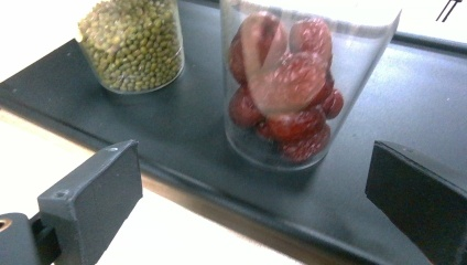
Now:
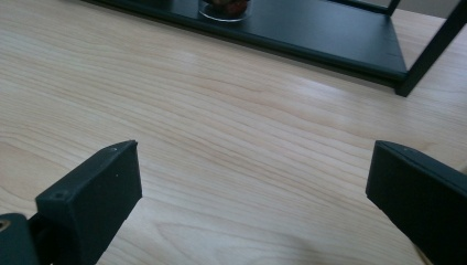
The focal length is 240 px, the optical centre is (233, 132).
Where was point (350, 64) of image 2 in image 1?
out of view
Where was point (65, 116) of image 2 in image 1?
out of view
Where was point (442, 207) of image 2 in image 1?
on the gripper
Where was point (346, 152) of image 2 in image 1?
out of view
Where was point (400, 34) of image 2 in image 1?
out of view
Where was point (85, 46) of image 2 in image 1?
out of view
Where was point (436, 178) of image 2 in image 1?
on the gripper
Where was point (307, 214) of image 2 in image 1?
out of view
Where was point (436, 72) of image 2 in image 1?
out of view
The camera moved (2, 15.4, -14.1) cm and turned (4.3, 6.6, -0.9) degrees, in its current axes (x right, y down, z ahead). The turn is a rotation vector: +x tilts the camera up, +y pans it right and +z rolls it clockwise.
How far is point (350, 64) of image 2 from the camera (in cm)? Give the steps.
In image 1: out of view, so can't triangulate
Depth ≈ 22.1 cm
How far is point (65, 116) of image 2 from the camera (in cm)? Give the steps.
In image 1: out of view, so can't triangulate
Depth ≈ 15.8 cm
